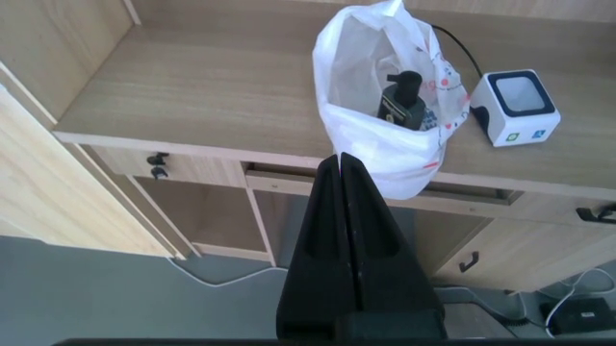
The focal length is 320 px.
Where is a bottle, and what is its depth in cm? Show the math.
Position in the image: (402, 105)
Endpoints: (383, 91), (424, 104)
Size in pixels = √((424 − 383)² + (104 − 91)²) = 43 px
Physical size ≈ 6.1 cm
Depth = focal length × physical size ÷ size in pixels = 320 × 6.1 ÷ 43 = 45.4 cm
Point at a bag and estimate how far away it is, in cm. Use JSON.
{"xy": [377, 43], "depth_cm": 62.3}
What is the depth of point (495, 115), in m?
0.523
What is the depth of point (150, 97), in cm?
59.8
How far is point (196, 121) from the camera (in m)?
0.564
